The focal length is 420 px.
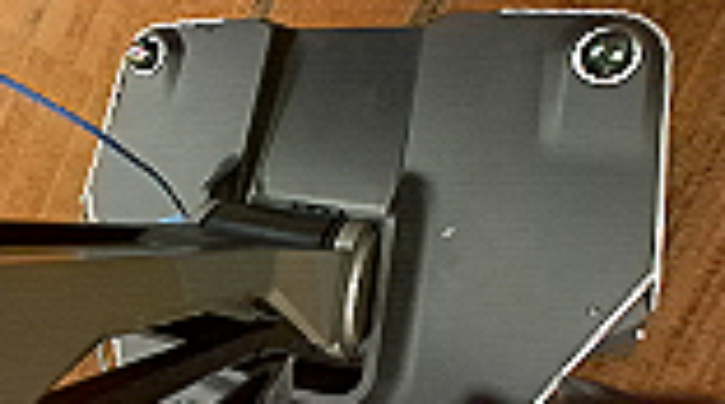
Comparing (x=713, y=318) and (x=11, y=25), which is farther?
(x=11, y=25)

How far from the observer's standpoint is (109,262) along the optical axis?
16.1cm

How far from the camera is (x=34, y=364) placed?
14.1 centimetres

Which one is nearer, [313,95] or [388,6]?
[313,95]

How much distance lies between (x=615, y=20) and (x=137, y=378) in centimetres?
46.5

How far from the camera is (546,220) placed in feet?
1.249

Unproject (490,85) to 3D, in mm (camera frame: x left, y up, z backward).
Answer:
(-126, 115, -413)

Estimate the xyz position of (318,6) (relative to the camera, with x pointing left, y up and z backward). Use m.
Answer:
(0.083, 0.369, -0.788)

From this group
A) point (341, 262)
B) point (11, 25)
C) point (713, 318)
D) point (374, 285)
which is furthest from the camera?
point (11, 25)

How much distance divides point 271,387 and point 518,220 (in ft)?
1.050

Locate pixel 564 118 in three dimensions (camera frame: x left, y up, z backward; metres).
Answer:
(-0.189, 0.078, -0.392)

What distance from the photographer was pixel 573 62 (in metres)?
0.395

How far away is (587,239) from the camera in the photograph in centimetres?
36.9

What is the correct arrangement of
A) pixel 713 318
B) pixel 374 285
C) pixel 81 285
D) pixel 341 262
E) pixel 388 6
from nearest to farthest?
1. pixel 81 285
2. pixel 341 262
3. pixel 374 285
4. pixel 713 318
5. pixel 388 6

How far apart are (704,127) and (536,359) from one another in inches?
17.48

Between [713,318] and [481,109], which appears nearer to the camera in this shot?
[481,109]

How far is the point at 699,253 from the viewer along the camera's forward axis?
566 mm

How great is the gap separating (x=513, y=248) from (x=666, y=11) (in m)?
0.495

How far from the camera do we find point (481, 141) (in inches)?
16.02

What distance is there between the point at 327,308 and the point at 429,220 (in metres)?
0.140

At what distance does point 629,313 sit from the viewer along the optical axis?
1.183 ft

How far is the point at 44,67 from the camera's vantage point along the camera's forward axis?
102.4 cm

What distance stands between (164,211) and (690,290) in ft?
2.283
